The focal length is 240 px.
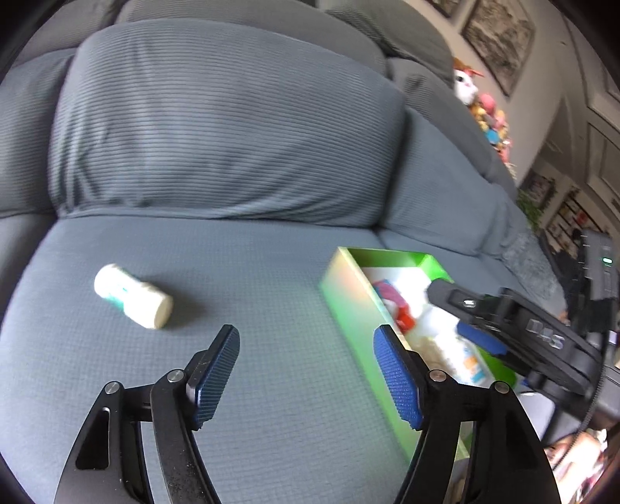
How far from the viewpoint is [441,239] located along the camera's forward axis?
65.7 centimetres

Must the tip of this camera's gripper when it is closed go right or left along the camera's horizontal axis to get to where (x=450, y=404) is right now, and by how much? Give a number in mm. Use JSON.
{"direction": "right", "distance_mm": 46}

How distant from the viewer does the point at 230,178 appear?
32.1cm

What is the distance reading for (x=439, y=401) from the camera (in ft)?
0.20

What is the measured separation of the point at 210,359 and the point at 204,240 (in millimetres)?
282

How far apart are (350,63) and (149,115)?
337 millimetres

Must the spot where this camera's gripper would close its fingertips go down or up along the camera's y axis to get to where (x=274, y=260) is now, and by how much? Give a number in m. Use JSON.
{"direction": "up", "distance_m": 0.041}

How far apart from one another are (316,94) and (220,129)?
153 mm

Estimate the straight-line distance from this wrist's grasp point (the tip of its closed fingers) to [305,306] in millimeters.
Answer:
173

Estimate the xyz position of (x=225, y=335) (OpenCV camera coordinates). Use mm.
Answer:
(-38, 33, 104)

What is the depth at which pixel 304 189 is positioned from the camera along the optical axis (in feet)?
1.24

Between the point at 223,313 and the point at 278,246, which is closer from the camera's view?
the point at 223,313

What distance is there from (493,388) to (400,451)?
19.2 cm

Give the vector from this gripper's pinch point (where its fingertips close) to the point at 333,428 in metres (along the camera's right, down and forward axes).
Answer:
(0.026, 0.123, 0.061)

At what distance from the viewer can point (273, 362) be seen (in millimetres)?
230

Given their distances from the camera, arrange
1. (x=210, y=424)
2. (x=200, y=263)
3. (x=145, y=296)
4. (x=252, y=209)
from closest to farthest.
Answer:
(x=210, y=424), (x=145, y=296), (x=200, y=263), (x=252, y=209)

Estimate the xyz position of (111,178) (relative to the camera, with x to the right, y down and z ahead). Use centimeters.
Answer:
(-29.2, -12.9, 24.9)

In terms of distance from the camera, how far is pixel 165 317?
20.6 cm

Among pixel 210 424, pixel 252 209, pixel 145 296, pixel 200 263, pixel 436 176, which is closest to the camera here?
pixel 210 424

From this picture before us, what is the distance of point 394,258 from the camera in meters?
0.34

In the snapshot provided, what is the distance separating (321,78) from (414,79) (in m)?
0.40

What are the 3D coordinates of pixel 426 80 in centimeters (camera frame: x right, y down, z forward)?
(35.0, -54.5, 48.1)

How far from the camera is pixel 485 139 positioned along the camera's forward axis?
2.384 ft

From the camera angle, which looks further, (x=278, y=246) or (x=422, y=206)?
(x=422, y=206)

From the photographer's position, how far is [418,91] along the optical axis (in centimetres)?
49.4

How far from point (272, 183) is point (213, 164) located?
0.10m

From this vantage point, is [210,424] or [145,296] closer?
[210,424]
